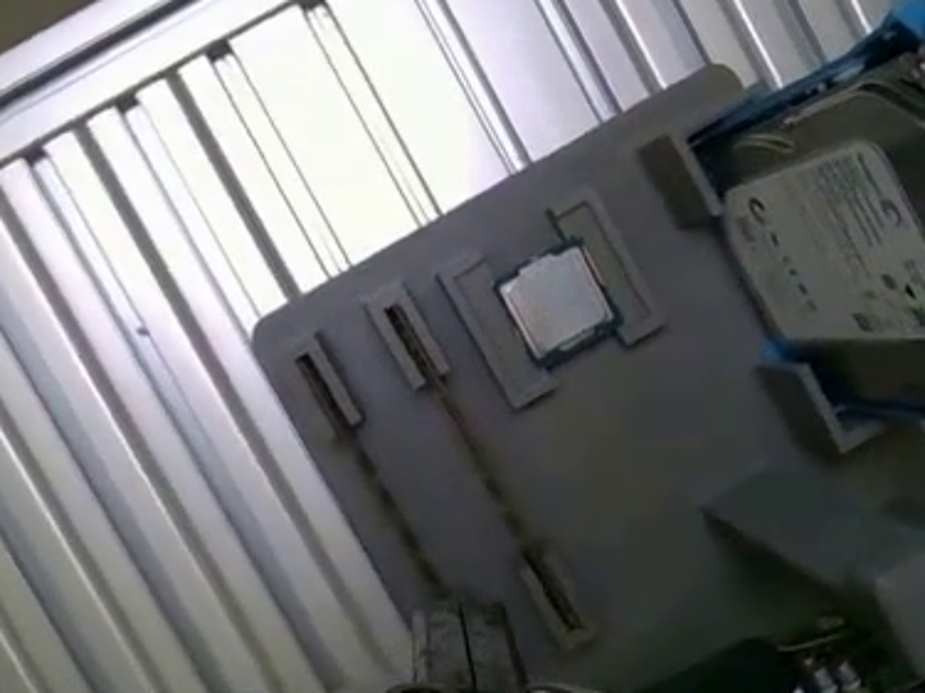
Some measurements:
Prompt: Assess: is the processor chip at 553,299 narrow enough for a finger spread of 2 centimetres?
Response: No

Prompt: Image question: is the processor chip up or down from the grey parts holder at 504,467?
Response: Up

